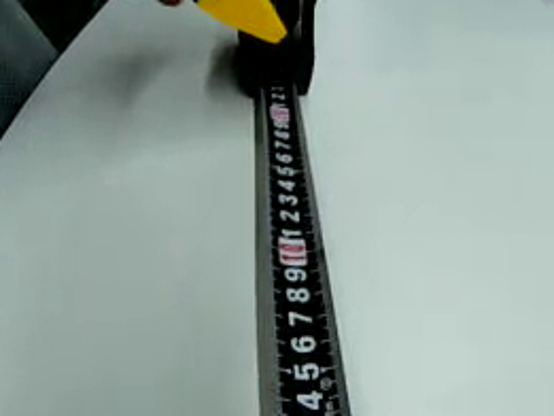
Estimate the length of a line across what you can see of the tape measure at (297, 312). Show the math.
Actual span ≈ 2.4 cm
Edge pixels: (264, 317), (331, 307)
Apparent span = √((331 - 264)² + (317 - 307)²) = 68 px
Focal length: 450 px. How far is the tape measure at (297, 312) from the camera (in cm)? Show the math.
Depth = focal length × actual span / apparent span = 450 × 2.4 / 68 = 15.9 cm
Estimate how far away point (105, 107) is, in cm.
24.3
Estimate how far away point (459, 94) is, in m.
0.252
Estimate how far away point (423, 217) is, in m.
0.192
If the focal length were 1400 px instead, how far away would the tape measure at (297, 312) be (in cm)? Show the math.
Depth = focal length × actual span / apparent span = 1400 × 2.4 / 68 = 49.4 cm
